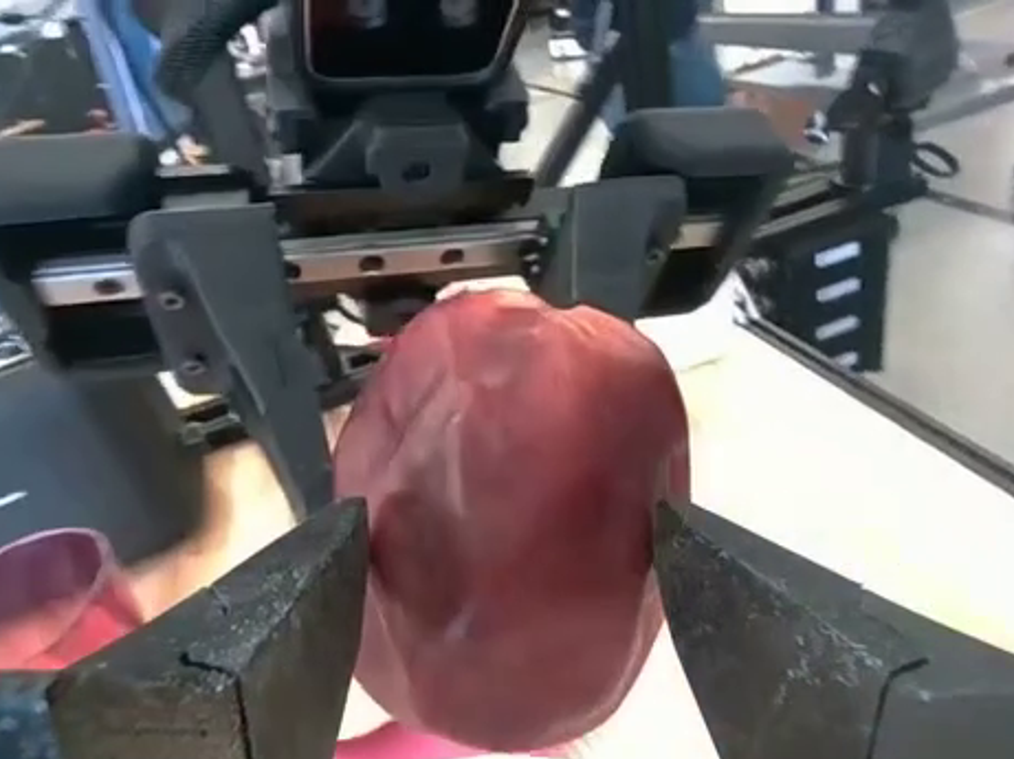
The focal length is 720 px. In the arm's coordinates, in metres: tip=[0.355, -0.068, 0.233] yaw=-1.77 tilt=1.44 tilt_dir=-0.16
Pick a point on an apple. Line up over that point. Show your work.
Apple: pixel (509, 507)
Where the gripper would land: (514, 526)
Error right in the picture ~ 0.001 m
Error up in the picture ~ -0.003 m
Picture right, in the arm's axes = (cos(yaw), sin(yaw)) = (cos(-1.77), sin(-1.77)) = (-0.198, -0.980)
Picture up, in the arm's axes = (-sin(yaw), cos(yaw)) = (0.980, -0.198)
Move = error right * picture right + error up * picture up = 0.001 * (-0.198, -0.980) + (-0.003) * (0.980, -0.198) = (-0.003, 0.000) m
Target = tip + move = (0.355, -0.068) + (-0.003, 0.000) = (0.352, -0.068) m
Length of the move = sqrt((-0.003)**2 + 0.000**2) = 0.003 m
Lined up before the move (within 0.02 m)? 0.003 < 0.02, so yes
